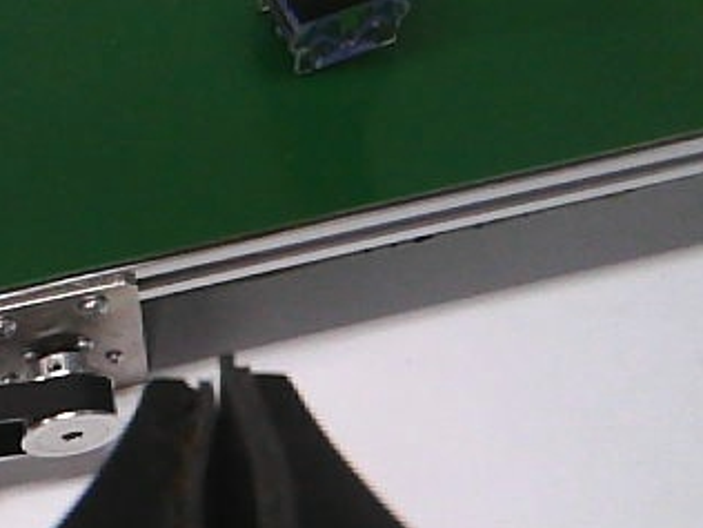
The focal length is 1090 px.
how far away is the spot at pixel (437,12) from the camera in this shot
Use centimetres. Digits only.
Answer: 32.9
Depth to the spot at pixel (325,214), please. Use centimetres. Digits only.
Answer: 29.4
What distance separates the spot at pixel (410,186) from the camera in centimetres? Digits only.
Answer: 29.9
